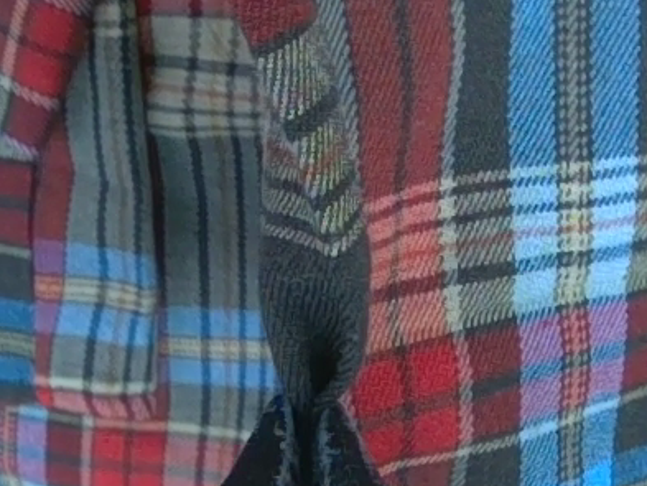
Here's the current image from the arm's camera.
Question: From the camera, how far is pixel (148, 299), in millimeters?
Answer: 211 mm

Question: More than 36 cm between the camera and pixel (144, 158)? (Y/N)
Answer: N

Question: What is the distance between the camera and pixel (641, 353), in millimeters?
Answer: 212 mm

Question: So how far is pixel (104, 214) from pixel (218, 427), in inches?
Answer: 2.1 in

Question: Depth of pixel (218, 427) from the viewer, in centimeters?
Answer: 22.5 cm

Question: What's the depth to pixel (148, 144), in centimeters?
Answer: 20.1 cm

